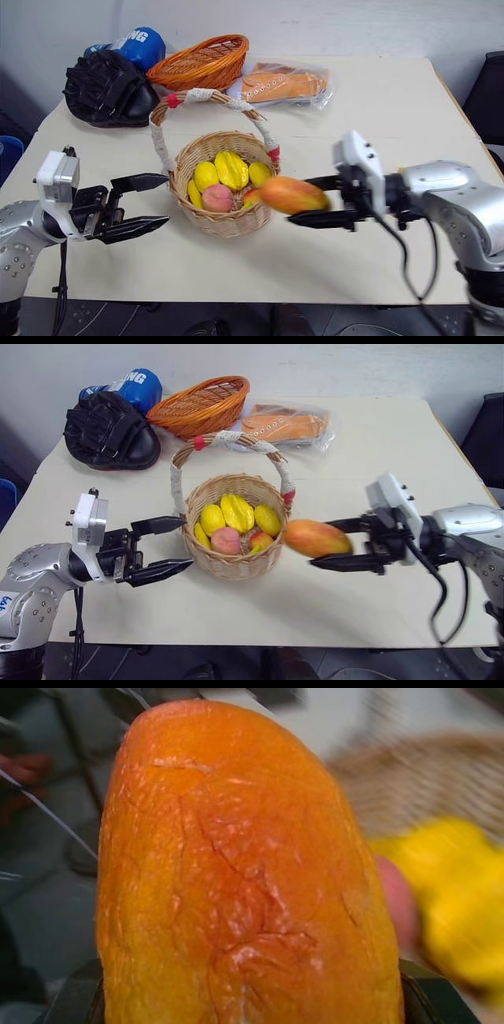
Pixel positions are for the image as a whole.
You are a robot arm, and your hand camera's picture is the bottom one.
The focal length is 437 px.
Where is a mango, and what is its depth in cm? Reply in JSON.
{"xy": [248, 958], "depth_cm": 5.7}
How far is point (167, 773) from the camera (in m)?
0.07
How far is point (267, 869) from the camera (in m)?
0.06
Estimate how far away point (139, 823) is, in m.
0.07
